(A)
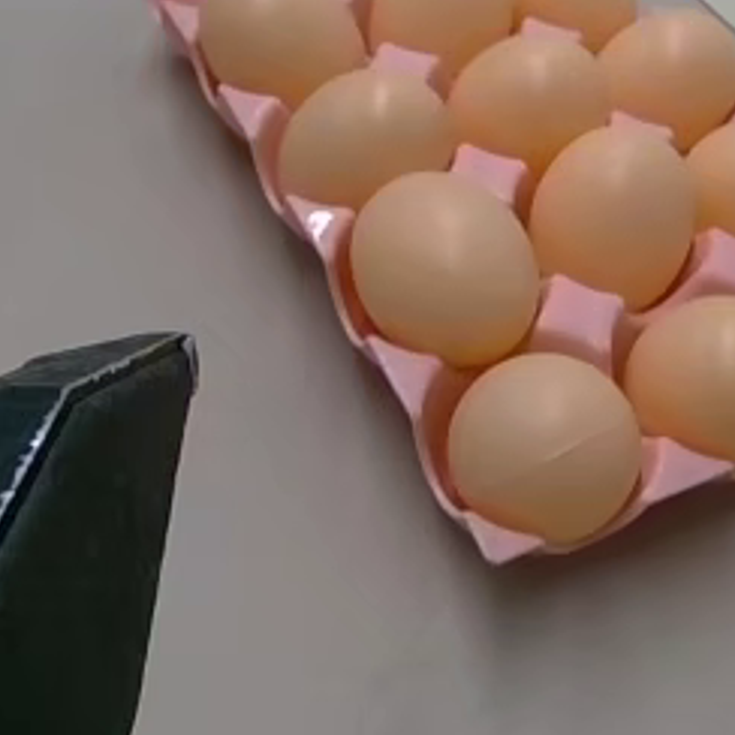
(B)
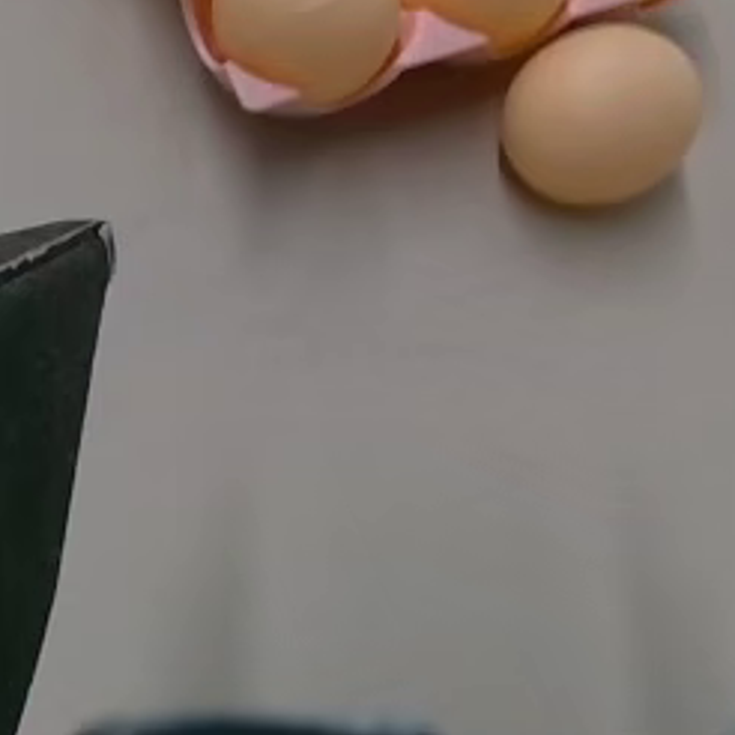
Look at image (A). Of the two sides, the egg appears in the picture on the right.
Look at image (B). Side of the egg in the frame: right.
